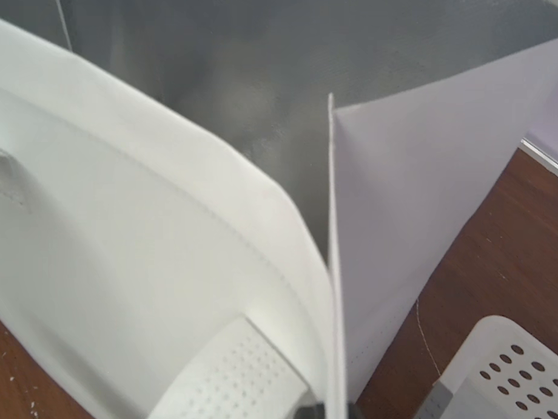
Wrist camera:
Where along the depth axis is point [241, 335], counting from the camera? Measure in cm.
The depth is 9.9 cm.
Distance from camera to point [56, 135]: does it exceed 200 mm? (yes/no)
no
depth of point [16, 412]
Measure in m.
It's roughly 0.302 m from the lens.
